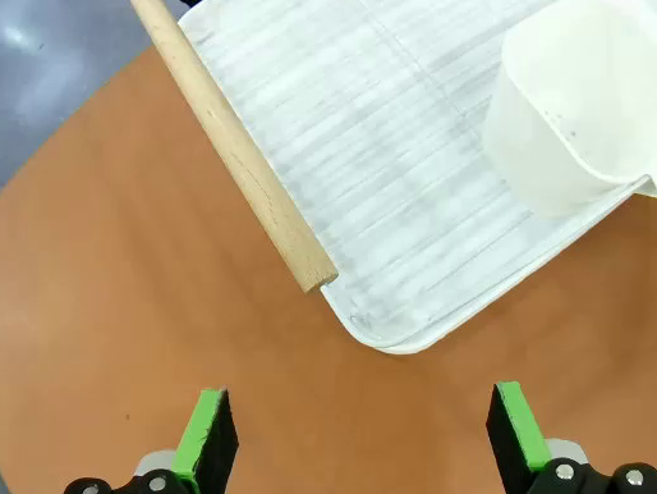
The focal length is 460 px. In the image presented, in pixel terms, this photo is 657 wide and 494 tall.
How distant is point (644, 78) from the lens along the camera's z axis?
13.3cm

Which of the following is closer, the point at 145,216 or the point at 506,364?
the point at 506,364

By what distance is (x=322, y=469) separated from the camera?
28.3 cm

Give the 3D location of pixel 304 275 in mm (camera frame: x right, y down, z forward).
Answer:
(-8, 10, 160)

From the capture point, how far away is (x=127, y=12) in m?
1.29

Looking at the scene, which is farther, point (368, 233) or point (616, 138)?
point (368, 233)

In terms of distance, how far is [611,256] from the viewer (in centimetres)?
26.5

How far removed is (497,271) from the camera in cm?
27.6

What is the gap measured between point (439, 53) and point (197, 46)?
18.7 centimetres

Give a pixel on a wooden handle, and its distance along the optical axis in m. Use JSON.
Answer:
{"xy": [228, 133], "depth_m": 0.174}

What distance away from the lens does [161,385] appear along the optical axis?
0.31 m

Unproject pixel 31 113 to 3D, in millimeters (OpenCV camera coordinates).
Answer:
(-1021, -466, 1318)

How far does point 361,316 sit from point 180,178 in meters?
0.17

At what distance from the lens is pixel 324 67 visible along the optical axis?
321 millimetres

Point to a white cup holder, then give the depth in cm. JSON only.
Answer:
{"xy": [592, 94], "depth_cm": 13.8}

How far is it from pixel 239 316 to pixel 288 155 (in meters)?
0.12

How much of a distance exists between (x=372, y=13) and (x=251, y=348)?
0.853 feet

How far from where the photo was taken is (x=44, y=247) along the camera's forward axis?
35.1cm

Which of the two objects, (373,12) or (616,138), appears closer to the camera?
(616,138)
